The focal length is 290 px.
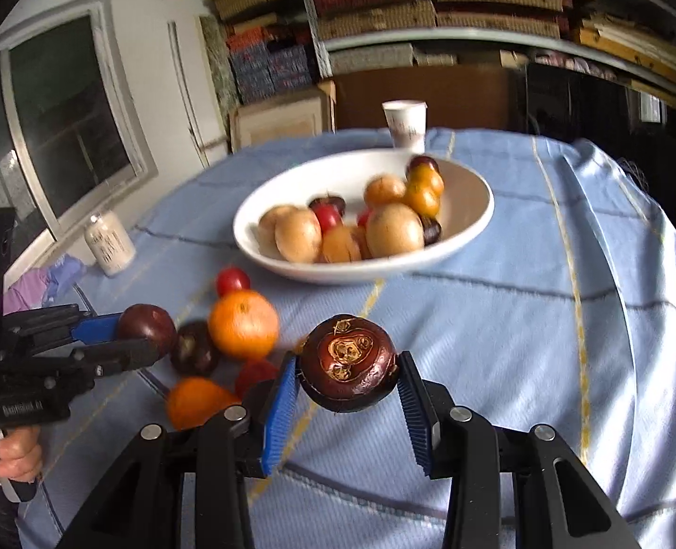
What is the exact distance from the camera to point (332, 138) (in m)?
0.602

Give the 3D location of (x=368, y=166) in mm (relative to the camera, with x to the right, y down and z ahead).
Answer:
(40, -146, 372)

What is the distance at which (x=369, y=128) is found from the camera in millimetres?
1245

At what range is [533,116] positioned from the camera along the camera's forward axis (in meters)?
0.820

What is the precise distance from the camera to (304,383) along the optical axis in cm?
11.0

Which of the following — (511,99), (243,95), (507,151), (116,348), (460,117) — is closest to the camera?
(116,348)

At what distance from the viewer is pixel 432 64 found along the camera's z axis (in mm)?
967

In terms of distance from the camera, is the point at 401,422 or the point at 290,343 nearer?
the point at 401,422

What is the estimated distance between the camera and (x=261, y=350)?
170 millimetres

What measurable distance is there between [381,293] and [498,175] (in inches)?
10.97

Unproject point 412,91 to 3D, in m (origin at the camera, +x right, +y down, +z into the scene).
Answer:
(0.316, -0.807, 1.064)

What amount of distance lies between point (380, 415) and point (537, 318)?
128mm

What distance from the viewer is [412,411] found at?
9.0 centimetres

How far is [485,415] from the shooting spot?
0.130 m

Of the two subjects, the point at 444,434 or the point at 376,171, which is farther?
the point at 376,171

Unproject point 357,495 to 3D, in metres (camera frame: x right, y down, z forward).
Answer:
(0.008, 0.109, 0.113)

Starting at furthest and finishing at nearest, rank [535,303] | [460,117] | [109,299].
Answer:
[460,117], [109,299], [535,303]

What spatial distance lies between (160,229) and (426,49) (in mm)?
1306

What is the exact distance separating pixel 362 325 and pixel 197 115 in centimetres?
169.5

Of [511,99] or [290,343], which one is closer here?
[290,343]

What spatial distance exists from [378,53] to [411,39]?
0.575ft

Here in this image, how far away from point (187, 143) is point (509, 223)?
5.267 feet

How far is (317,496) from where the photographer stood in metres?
0.115
